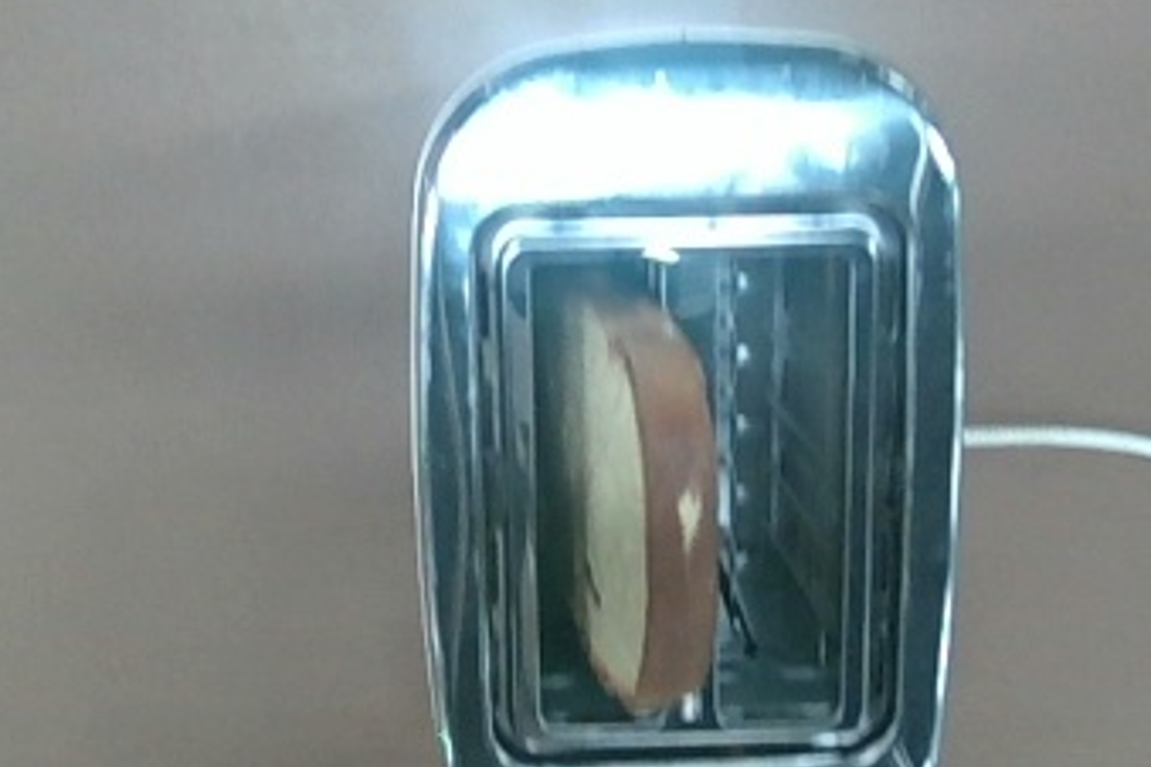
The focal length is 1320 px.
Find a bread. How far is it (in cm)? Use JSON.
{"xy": [636, 425], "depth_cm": 32.2}
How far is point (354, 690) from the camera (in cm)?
57.6
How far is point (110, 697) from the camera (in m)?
0.575
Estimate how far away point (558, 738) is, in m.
0.385
